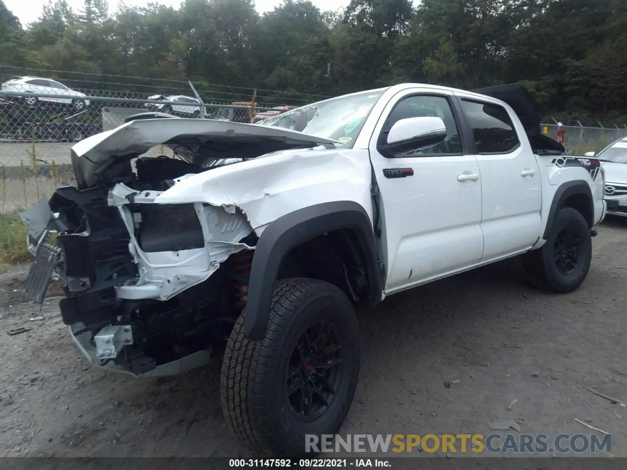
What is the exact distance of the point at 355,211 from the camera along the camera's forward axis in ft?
8.29

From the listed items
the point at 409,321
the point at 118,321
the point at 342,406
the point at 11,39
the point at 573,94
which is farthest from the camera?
the point at 573,94

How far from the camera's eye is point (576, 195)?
15.6 ft

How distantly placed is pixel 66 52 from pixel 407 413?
3045 cm

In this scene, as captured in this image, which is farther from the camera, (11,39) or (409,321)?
(11,39)

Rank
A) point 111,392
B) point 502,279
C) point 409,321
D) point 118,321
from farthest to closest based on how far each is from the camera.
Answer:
1. point 502,279
2. point 409,321
3. point 111,392
4. point 118,321

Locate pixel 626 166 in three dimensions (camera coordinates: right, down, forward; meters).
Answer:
(5.89, -1.29, 8.61)

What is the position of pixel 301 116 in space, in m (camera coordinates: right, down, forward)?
(-0.09, -0.95, 3.64)

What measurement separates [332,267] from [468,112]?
1910 mm

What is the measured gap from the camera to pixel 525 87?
172 inches

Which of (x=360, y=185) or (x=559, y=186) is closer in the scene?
(x=360, y=185)

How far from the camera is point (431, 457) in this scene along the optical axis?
2416mm

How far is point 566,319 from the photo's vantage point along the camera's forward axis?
4.09 metres

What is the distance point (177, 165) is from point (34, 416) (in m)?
1.74

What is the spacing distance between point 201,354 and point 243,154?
1.16 metres

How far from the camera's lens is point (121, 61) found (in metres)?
30.0

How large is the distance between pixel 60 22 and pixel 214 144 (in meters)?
39.2

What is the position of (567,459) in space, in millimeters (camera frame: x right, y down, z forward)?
(1331, 1178, 2396)

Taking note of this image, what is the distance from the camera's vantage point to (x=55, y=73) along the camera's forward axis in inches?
424

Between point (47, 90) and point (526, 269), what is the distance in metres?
16.3

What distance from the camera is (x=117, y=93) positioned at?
47.3ft

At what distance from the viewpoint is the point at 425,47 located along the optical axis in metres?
38.2

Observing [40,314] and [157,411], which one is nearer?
[157,411]
